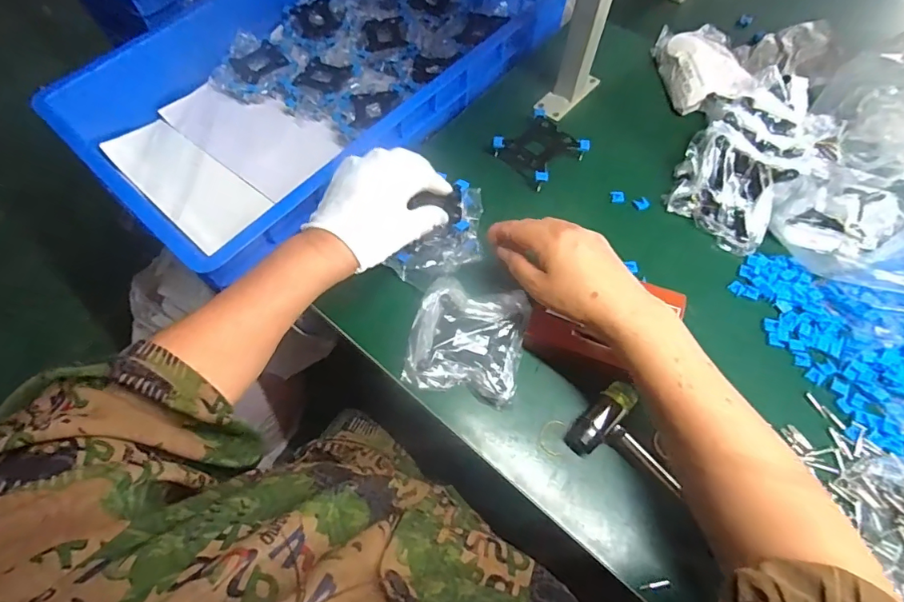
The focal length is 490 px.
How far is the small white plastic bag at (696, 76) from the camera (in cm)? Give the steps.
Endpoints: (666, 26), (696, 111)
Actual size ≈ 12.0 cm
Apparent size = √((696 − 666)² + (111 − 26)²) = 90 px
Distance = focal length × actual size ÷ apparent size = 490 × 12.0 ÷ 90 = 65.3 cm
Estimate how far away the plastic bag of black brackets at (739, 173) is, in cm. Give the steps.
Endpoints: (801, 77), (710, 235)
Actual size ≈ 21.1 cm
Apparent size = √((801 − 710)² + (235 − 77)²) = 182 px
Distance = focal length × actual size ÷ apparent size = 490 × 21.1 ÷ 182 = 56.8 cm
